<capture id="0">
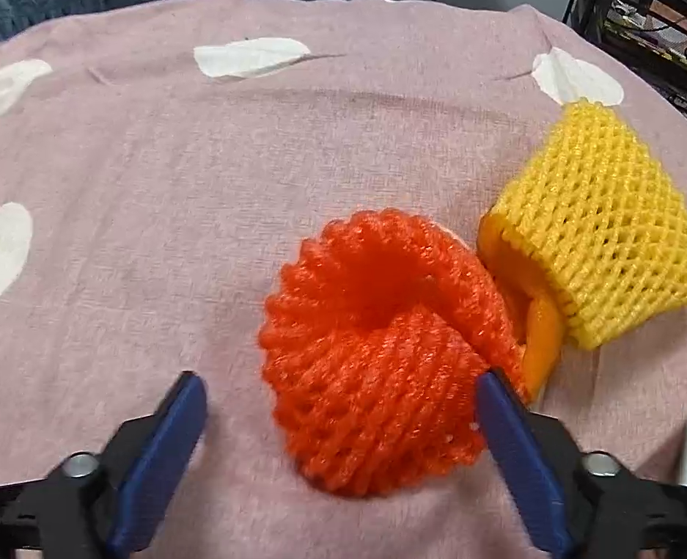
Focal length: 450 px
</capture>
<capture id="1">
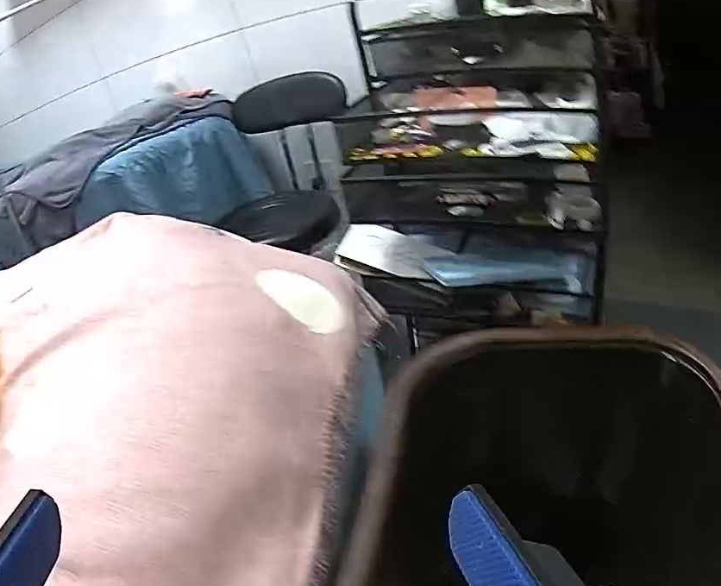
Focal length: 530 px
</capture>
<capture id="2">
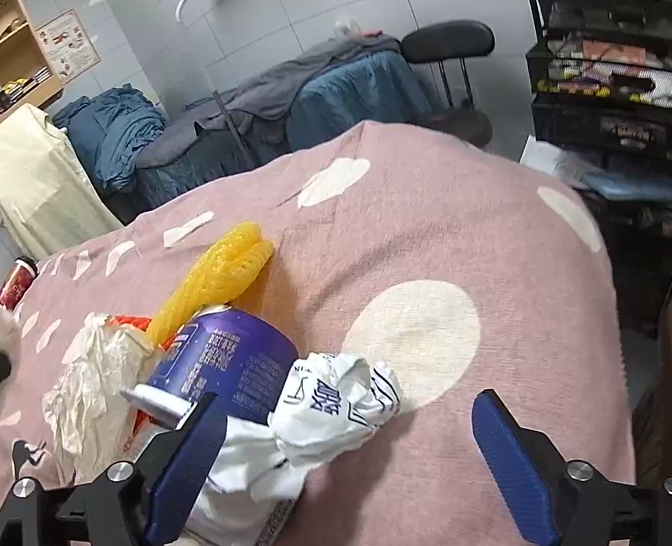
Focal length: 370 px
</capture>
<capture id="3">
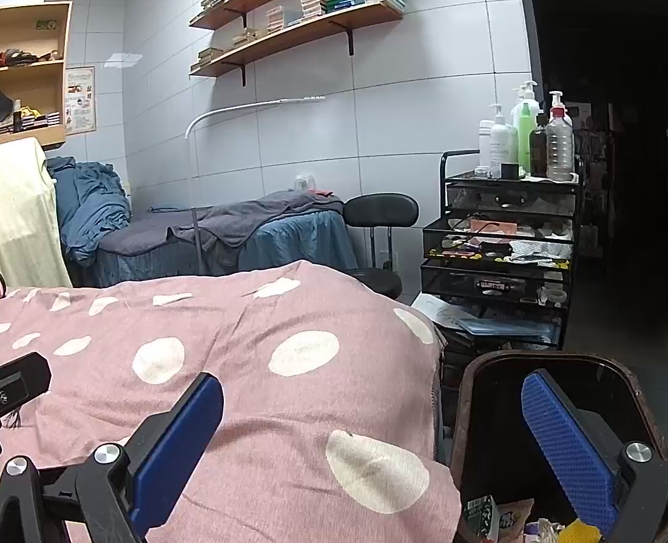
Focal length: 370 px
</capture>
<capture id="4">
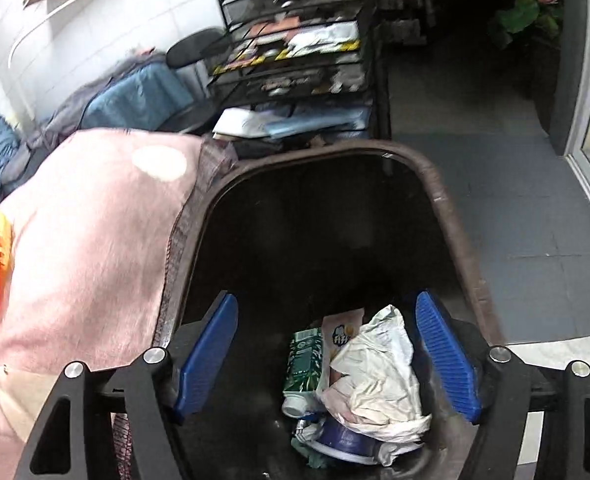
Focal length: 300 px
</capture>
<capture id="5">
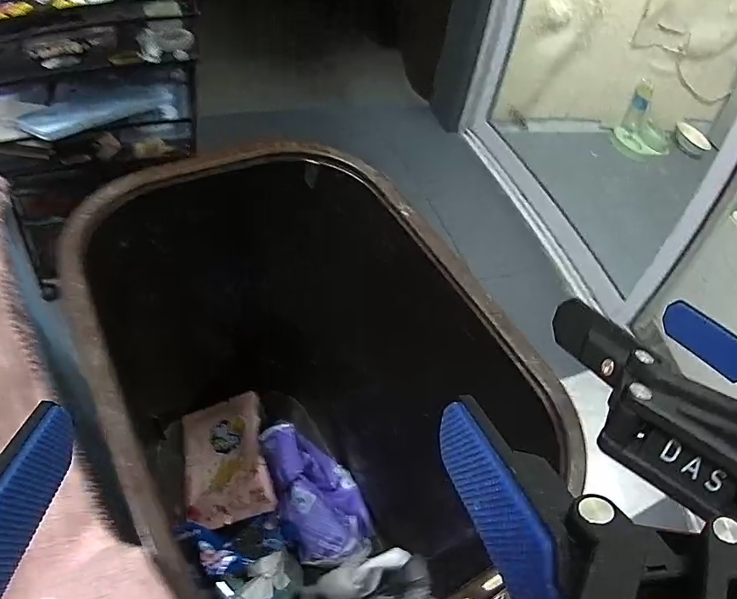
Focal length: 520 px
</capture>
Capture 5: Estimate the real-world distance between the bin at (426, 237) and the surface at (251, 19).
222.4 cm
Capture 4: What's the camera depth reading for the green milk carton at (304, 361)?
37.2 cm
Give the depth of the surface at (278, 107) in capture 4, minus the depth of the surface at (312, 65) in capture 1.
-55.0 cm
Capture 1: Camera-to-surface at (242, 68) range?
134.5 cm
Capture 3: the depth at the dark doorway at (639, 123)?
212.1 cm
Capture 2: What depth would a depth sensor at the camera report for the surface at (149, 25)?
192.2 cm
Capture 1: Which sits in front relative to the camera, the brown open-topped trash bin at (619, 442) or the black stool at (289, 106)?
the brown open-topped trash bin
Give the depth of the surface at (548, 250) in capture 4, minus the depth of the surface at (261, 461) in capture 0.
62.6 cm
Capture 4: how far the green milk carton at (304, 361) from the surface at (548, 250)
91.2 cm
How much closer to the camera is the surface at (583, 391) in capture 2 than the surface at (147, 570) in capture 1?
3.5 cm
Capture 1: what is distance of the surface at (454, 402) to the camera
32.8 cm
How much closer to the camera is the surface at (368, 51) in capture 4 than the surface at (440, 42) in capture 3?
68.6 cm
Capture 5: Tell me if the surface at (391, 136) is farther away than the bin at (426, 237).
yes
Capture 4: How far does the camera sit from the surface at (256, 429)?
28.0 cm
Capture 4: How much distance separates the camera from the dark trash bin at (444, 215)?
19.3 cm
